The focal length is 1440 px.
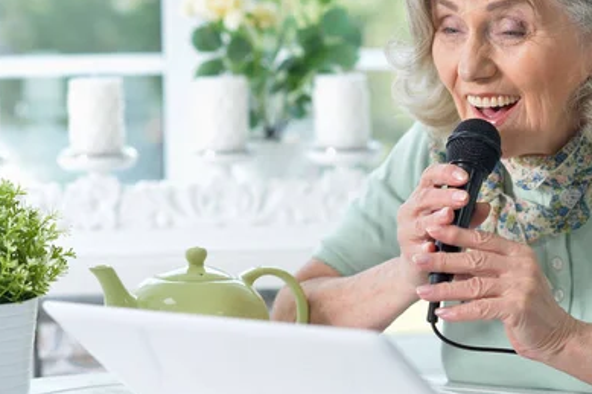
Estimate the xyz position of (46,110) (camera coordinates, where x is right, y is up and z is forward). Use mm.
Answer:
(-680, 237, 3945)

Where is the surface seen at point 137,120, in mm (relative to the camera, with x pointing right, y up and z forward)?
(-434, 209, 3963)

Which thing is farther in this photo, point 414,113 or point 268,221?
point 268,221

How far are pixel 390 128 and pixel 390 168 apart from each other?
1947mm

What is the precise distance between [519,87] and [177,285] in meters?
0.53

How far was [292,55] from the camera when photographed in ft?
10.8

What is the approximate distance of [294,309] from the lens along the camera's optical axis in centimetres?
206

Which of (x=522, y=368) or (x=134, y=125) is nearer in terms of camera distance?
(x=522, y=368)

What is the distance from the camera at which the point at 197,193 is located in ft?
9.88

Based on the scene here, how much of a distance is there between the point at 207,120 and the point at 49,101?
97 cm

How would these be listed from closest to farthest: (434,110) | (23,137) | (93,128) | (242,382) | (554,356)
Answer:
(242,382)
(554,356)
(434,110)
(93,128)
(23,137)

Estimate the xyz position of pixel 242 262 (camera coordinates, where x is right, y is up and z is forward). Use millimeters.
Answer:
(-110, -135, 2984)

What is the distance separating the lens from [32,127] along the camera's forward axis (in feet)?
12.9

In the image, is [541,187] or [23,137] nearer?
[541,187]

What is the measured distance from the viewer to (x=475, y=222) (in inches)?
71.2

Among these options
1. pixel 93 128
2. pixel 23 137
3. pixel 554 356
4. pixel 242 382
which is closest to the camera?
pixel 242 382

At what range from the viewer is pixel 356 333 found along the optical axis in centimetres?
123

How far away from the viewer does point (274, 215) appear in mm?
3033

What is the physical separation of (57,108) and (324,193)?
1.17 metres

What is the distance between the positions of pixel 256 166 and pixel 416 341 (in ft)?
1.74

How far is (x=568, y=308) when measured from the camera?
197 centimetres

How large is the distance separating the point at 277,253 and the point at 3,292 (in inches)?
56.1

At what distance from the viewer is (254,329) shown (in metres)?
1.29
